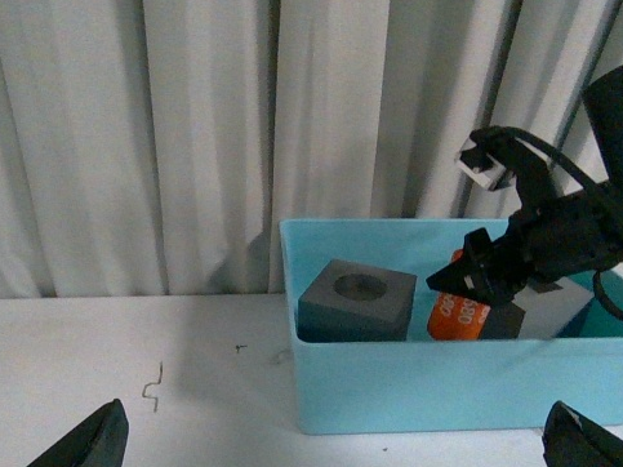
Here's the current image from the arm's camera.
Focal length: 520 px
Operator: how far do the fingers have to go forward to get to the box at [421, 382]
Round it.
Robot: 24cm
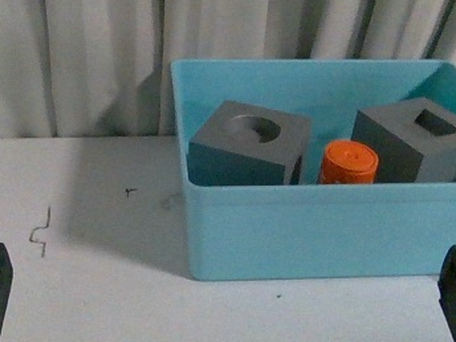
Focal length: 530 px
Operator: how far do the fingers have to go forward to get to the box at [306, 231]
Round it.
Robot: 24cm
